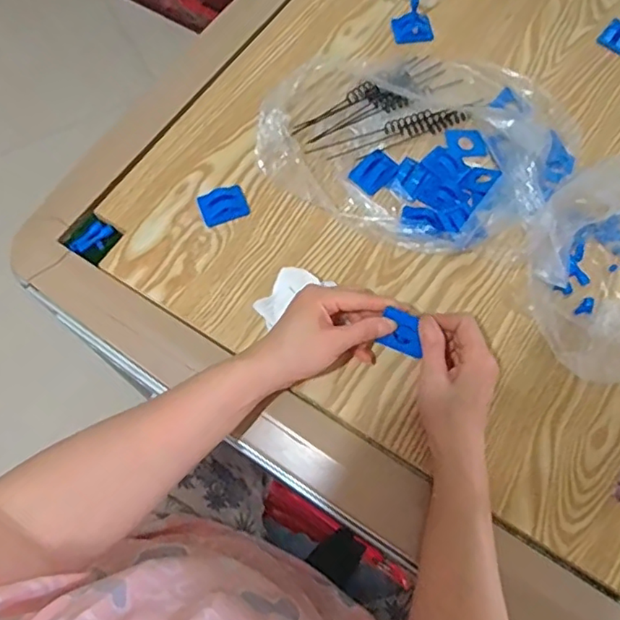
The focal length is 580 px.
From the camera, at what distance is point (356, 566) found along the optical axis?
0.70 m

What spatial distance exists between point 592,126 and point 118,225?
506 mm

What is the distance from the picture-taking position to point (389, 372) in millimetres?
508

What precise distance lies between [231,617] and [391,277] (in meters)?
0.31

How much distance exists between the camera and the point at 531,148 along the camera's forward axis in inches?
19.51

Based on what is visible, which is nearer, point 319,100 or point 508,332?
point 508,332

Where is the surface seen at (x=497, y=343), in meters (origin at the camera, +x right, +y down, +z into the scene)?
(0.172, 0.031, 0.517)

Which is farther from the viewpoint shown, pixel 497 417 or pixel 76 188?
pixel 76 188

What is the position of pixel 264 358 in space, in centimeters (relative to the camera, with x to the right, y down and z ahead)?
(-3.4, 3.7, 44.7)

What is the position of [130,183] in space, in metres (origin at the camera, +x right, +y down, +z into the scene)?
(-0.178, -0.126, 0.586)

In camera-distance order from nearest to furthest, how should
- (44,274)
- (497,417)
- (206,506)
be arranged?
(497,417) < (44,274) < (206,506)

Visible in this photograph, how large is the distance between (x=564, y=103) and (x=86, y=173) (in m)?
0.51

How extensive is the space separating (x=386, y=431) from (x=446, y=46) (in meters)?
0.45

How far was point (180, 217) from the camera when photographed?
1.865 feet

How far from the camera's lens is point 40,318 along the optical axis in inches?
54.19

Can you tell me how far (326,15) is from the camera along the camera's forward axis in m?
0.68

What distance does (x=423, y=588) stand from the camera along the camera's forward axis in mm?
416

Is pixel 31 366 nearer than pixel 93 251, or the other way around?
pixel 93 251

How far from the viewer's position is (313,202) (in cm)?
56.3

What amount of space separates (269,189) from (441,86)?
22.8 centimetres

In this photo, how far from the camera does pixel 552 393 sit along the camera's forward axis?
1.635 feet

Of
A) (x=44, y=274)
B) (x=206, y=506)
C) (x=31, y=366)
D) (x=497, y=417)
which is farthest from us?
(x=31, y=366)

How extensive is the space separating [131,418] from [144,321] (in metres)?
0.16
